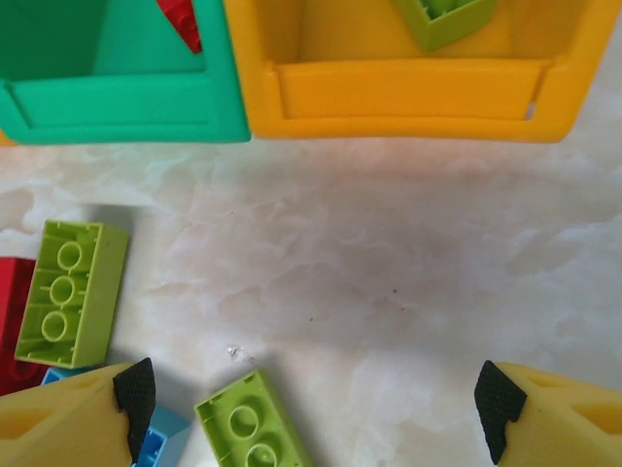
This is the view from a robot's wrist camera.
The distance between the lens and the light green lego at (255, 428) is 157 mm.
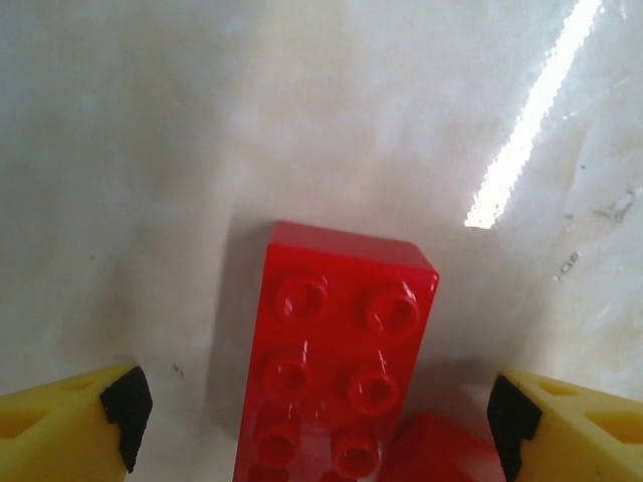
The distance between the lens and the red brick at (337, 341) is 78 mm.
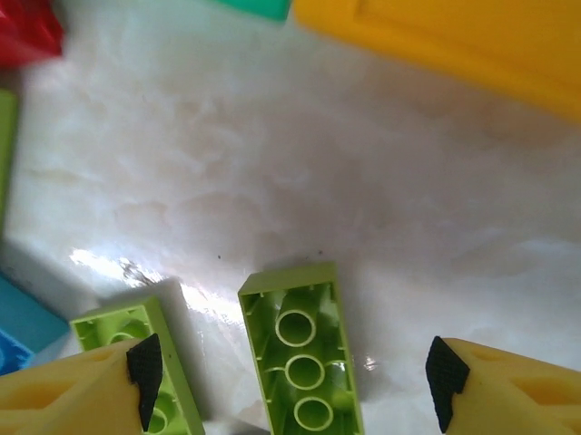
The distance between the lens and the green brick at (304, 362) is 125 mm.
